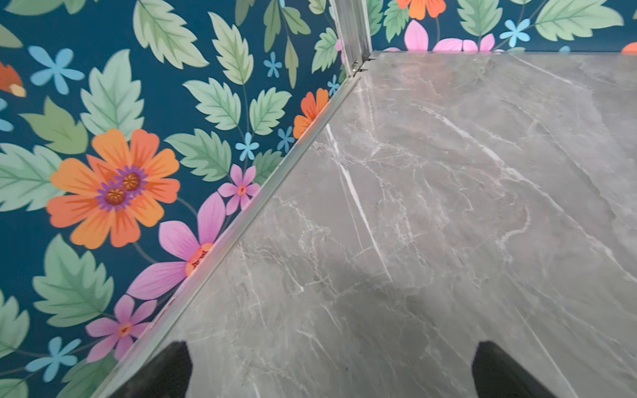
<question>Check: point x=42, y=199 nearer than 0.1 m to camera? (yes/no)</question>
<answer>no</answer>
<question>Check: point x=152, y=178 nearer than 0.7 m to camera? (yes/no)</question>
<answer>yes</answer>
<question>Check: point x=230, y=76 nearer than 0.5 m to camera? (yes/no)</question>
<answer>yes</answer>
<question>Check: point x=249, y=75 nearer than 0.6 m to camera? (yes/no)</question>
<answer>yes</answer>
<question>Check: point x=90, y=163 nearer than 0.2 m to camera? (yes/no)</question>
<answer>no</answer>
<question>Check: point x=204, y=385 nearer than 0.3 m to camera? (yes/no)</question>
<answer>yes</answer>
